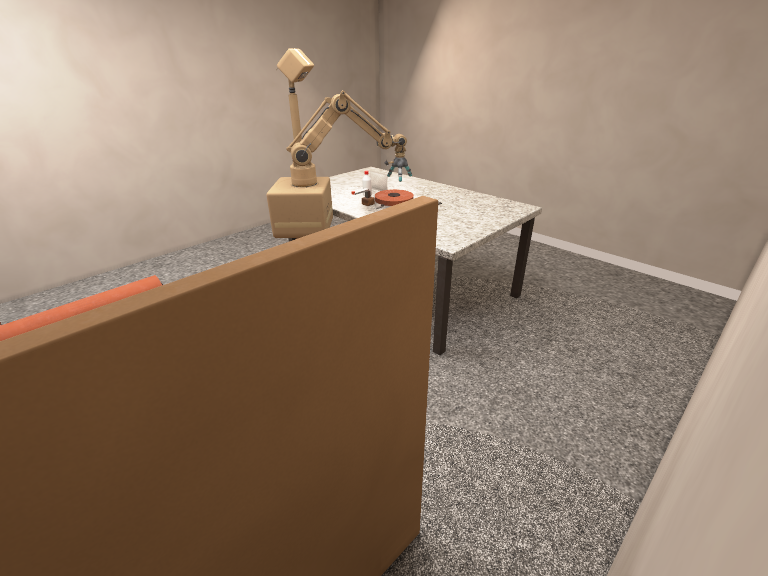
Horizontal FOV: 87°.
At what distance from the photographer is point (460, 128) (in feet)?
14.374

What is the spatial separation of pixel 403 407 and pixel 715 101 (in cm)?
330.4

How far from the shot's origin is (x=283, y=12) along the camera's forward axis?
3.850 metres

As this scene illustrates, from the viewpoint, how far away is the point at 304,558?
1.045m

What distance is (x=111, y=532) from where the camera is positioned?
61.9 centimetres

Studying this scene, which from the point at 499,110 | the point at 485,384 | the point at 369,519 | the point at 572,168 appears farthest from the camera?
the point at 499,110

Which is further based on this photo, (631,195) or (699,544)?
(631,195)

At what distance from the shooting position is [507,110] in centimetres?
394.0

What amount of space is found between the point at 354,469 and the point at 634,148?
11.439ft

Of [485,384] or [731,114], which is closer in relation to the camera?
[485,384]

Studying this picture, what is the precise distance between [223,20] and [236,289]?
389.5 centimetres

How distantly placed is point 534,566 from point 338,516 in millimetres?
880

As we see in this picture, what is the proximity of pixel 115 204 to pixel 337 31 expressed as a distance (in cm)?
284.4

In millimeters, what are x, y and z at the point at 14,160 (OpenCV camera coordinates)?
(-2647, -913, 2893)

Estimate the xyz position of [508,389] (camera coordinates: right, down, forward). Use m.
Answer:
(0.697, 0.568, 2.261)

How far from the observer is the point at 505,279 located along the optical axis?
3349mm

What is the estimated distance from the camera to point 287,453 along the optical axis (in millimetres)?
849

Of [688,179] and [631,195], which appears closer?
[688,179]

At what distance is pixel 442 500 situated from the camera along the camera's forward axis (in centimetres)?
170.7

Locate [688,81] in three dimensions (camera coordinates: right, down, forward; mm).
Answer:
(2200, -1492, 2917)

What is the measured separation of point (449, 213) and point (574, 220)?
185.4 centimetres

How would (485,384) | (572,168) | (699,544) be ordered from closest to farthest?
(699,544) < (485,384) < (572,168)

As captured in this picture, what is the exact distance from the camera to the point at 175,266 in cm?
363.5
